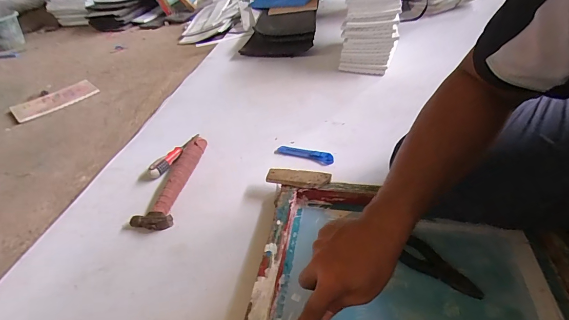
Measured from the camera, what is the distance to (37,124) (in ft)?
3.181

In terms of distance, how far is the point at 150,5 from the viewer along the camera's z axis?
5.428 feet

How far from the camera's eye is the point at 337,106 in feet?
2.822

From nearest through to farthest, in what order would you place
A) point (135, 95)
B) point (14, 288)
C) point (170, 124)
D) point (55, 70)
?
point (14, 288) < point (170, 124) < point (135, 95) < point (55, 70)

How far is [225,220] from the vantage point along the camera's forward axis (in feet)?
1.975

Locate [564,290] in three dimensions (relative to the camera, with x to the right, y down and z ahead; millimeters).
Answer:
(380, 176, 427)

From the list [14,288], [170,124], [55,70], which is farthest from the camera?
[55,70]

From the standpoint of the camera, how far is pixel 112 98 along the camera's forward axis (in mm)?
1067

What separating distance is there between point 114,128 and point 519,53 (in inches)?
37.93

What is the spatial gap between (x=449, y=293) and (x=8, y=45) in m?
1.955

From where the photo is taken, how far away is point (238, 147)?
75.3cm

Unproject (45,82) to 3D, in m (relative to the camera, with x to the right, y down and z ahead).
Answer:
(-0.906, -0.294, 1.192)

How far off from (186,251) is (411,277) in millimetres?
368

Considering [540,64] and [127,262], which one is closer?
[540,64]

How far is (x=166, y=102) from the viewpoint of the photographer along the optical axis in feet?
3.054

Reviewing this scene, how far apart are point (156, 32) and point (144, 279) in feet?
4.532

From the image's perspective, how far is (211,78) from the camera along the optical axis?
1.035 meters

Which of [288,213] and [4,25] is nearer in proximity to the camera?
[288,213]

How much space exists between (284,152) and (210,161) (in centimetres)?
16.8

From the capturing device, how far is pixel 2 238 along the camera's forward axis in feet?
2.120

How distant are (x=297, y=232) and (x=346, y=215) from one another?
0.095 meters

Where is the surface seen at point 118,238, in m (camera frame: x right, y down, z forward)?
(-0.308, 0.145, 0.585)

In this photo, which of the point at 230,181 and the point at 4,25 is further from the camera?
the point at 4,25
